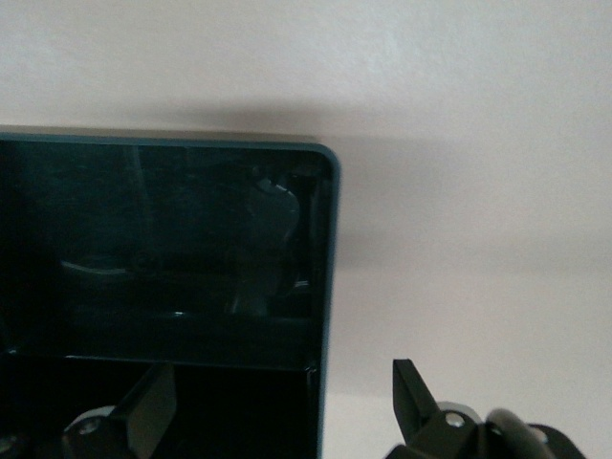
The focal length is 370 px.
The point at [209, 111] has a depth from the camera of 10.7 in.
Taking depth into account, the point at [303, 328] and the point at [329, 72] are 8.3 in apart.
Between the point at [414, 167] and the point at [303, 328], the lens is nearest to the point at [414, 167].
